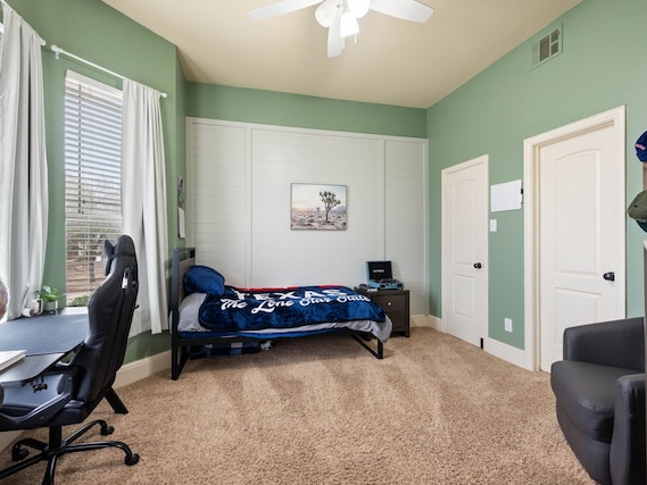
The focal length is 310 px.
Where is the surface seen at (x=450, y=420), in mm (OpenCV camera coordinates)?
(821, 1157, 2019)

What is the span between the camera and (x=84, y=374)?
1.31 m

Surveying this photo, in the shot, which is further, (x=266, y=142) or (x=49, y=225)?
(x=266, y=142)

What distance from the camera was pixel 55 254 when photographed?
6.76ft

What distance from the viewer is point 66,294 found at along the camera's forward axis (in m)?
2.10

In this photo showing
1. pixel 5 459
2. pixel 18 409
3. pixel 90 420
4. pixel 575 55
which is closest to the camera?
pixel 18 409

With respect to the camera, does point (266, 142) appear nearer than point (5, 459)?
No

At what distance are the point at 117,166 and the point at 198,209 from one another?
109cm

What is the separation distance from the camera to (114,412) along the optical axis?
2.03m

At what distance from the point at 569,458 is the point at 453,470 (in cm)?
66

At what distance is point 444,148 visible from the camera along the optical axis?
3936 mm

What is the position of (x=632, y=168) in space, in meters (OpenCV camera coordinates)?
(2.03, -0.49, 2.10)

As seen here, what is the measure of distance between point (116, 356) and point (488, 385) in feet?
8.63

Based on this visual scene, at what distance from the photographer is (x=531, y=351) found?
9.19 feet

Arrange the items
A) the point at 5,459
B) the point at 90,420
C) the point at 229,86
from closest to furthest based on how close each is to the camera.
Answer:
the point at 5,459, the point at 90,420, the point at 229,86

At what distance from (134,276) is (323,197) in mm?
2652

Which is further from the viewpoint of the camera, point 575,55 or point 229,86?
point 229,86

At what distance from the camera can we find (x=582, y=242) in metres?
2.49

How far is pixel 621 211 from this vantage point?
216 cm

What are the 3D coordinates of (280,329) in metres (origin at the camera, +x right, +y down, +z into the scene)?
(-0.39, 0.78, 2.71)

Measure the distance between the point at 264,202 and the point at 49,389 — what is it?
8.68ft

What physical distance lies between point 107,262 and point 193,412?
4.04ft

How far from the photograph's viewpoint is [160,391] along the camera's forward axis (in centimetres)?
235
